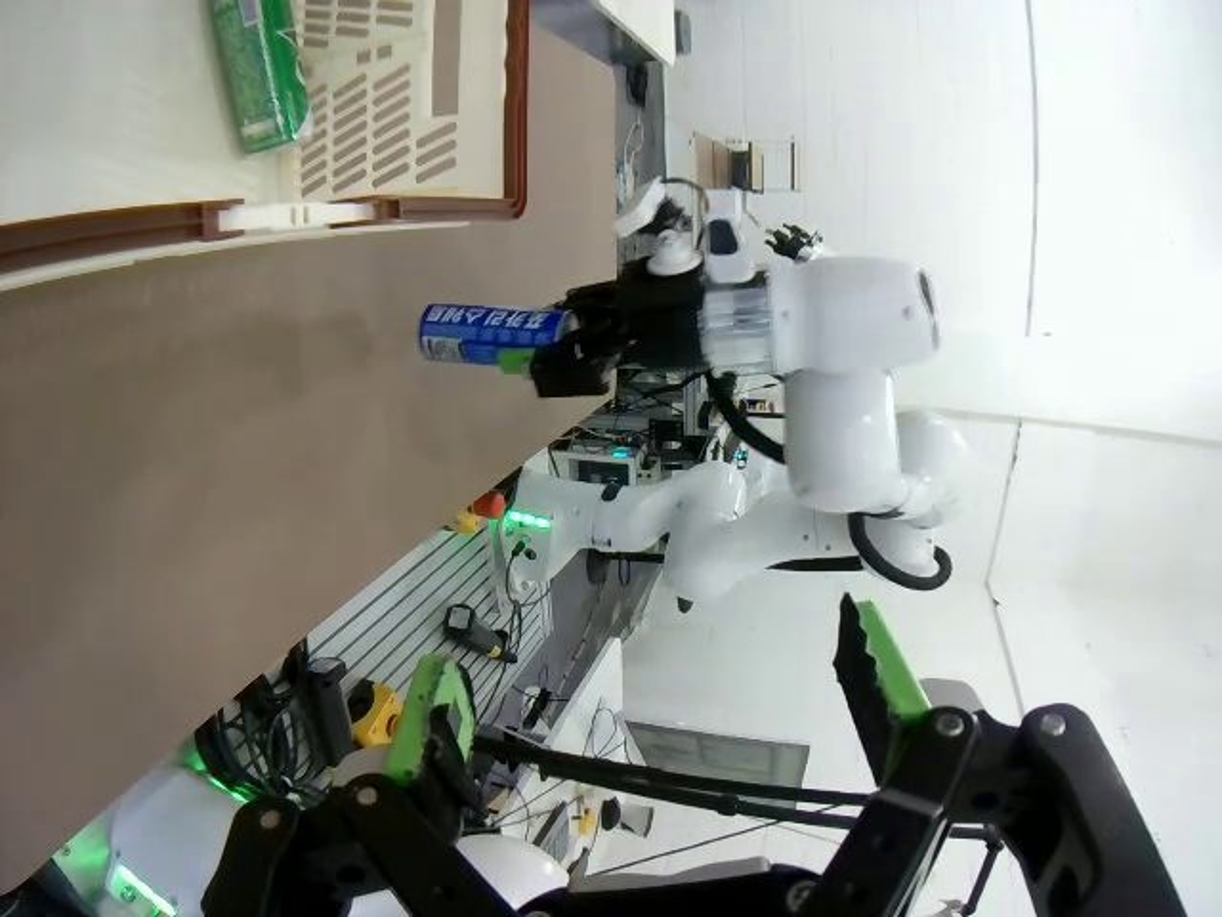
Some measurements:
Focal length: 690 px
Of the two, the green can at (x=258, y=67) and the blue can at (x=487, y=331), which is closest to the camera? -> green can
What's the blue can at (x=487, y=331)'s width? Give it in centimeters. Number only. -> 5.1
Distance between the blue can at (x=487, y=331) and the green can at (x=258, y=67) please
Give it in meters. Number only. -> 0.282
